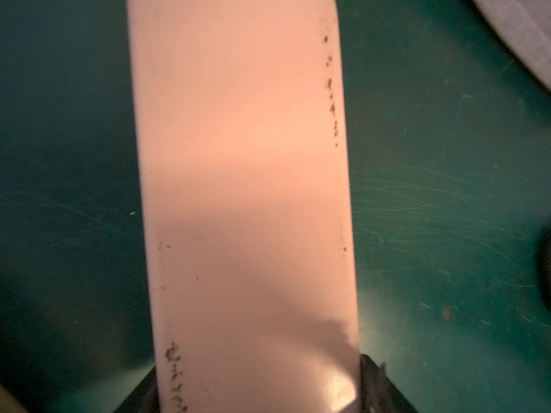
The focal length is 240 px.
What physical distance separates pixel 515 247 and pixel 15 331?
271 millimetres

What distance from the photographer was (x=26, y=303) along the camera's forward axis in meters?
0.094

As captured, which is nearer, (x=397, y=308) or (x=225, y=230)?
(x=225, y=230)

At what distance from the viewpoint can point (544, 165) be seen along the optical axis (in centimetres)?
16.7

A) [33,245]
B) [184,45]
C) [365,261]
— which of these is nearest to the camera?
[184,45]

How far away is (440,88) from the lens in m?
0.141

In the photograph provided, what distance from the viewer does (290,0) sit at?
0.253ft

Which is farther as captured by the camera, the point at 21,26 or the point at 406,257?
the point at 406,257

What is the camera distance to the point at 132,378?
10.7cm

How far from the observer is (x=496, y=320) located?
166 mm

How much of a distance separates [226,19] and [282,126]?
0.034 meters

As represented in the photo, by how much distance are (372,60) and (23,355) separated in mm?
201

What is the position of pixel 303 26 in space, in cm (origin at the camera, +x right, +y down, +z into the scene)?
(0.9, -5.4, 7.8)

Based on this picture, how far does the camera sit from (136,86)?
6.9cm

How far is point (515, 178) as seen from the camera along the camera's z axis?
0.161 meters

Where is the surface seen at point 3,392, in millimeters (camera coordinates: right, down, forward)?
(-105, 67, 90)

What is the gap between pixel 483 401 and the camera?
169 millimetres

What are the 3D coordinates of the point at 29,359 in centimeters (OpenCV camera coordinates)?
(-10.0, 5.8, 9.6)

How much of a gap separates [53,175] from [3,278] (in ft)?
0.138

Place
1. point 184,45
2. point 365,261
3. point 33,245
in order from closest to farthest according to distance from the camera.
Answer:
point 184,45, point 33,245, point 365,261

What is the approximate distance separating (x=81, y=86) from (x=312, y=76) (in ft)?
0.296

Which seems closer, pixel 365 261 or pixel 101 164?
pixel 101 164

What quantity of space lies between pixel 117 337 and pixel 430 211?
0.559 feet
